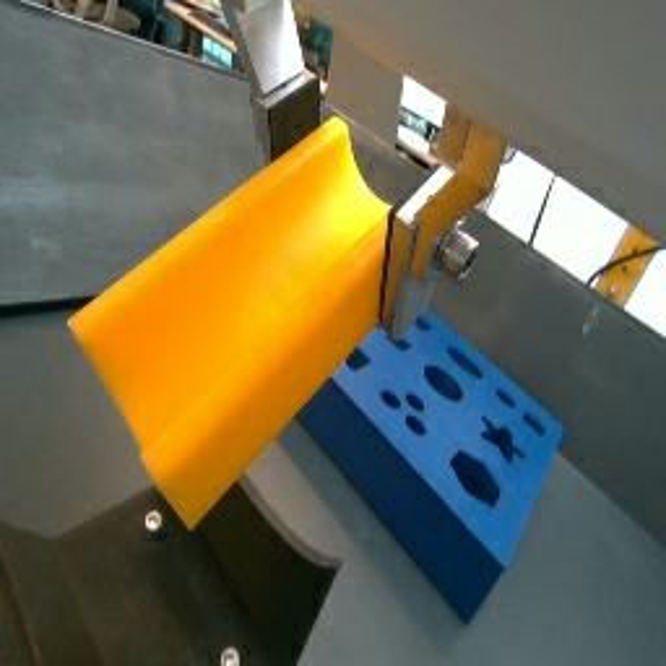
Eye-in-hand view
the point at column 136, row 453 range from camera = 0.277 m
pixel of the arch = column 235, row 326
